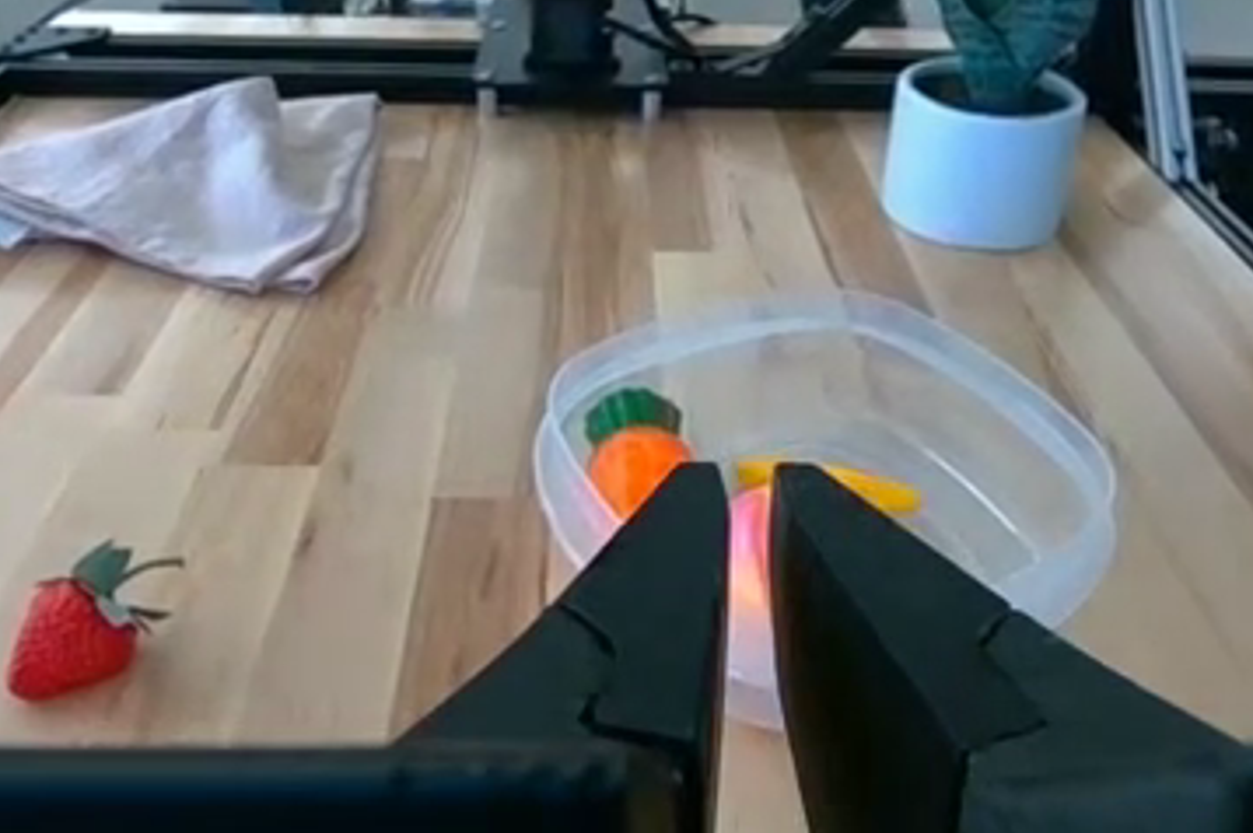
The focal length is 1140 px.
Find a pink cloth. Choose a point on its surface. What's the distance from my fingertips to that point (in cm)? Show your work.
Where the fingertips would meet: pixel (768, 522), depth ≈ 11.0 cm
Pink cloth: pixel (166, 176), depth ≈ 57.5 cm
Ahead = object depth - fingertip depth = 57.5 - 11.0 = 46.5 cm
Right of the fingertips ≈ -26.3 cm
Down from the fingertips ≈ -9.4 cm
Distance = sqrt(ahead^2 + right^2 + down^2) = sqrt(46.5^2 + (-26.3)^2 + (-9.4)^2) = 54.2 cm
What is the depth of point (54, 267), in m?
0.538
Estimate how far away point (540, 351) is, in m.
0.493
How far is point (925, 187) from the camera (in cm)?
59.1
